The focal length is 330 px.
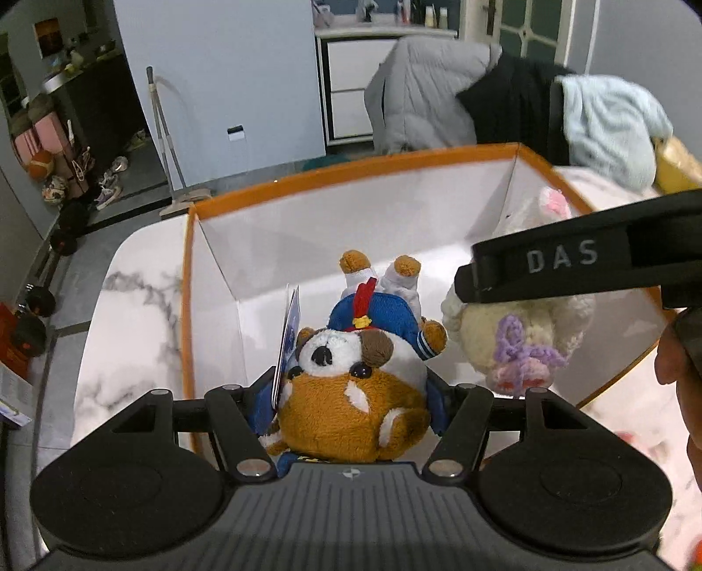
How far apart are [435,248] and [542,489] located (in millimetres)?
314

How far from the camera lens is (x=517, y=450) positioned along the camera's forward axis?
0.061 meters

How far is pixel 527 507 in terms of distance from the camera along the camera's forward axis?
0.141 ft

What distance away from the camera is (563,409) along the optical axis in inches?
3.13

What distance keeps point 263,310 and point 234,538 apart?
278 millimetres

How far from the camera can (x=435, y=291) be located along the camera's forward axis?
1.020 ft

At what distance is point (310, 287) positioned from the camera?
32.4 cm

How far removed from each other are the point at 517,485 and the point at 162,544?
0.064 metres

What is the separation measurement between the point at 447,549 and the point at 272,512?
0.099ft

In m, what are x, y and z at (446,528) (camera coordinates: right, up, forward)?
(0.016, -0.039, 0.043)

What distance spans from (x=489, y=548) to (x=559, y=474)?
24 mm

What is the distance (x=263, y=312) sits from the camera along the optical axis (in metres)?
0.307

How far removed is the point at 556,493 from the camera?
4.4cm

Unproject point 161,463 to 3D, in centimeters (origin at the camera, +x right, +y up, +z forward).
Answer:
(-4.0, -3.6, 5.4)

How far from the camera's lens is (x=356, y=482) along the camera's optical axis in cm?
5.7

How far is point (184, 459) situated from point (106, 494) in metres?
0.020

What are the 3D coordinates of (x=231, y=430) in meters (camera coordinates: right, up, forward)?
(-0.031, -0.035, 0.075)

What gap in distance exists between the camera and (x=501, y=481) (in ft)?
0.170
